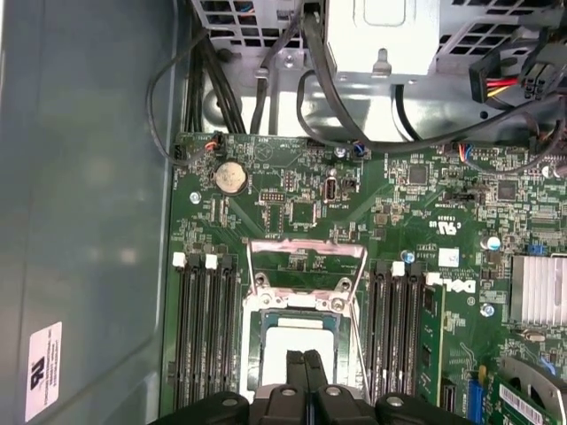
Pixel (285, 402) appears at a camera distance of 103 millimetres.
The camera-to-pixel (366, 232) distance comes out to 230 millimetres.
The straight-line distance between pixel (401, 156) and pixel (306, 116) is 71 millimetres.
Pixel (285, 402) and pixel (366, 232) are 145 millimetres apart.
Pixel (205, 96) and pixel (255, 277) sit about 134 millimetres from each other.
